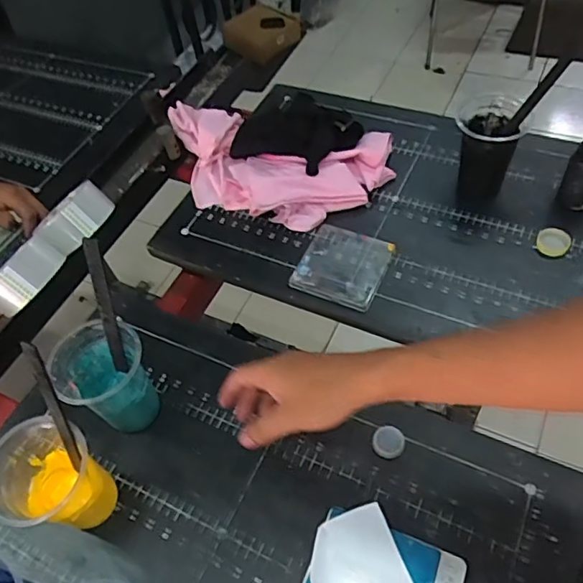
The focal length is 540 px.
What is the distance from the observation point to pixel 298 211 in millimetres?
734

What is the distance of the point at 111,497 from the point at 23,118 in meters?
0.724

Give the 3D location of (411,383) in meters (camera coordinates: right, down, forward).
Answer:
(0.094, 0.072, 0.425)

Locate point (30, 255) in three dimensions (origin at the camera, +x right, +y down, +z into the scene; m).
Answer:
(-0.317, -0.044, 0.660)

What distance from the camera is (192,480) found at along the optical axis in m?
0.555

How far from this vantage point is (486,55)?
2.106 meters

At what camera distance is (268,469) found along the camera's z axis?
551 millimetres

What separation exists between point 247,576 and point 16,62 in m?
1.062

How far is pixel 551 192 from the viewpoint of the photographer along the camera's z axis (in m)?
0.714

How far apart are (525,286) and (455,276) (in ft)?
0.261

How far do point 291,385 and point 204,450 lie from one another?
0.175 meters

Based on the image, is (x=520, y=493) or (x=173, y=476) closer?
(x=520, y=493)

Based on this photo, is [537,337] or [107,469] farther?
[107,469]

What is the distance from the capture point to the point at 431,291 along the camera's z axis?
2.140 feet

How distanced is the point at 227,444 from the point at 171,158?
1.525 ft

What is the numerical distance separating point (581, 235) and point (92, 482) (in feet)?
2.016

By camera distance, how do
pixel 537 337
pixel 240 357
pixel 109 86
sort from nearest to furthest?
pixel 537 337, pixel 240 357, pixel 109 86

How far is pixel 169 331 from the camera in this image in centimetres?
65.7

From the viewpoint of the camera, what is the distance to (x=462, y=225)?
703 millimetres

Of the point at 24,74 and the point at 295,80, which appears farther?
the point at 295,80

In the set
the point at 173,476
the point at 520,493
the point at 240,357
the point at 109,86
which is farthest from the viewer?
the point at 109,86

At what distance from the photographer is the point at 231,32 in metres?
2.576

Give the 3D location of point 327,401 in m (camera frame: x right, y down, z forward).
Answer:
(0.029, 0.090, 0.443)
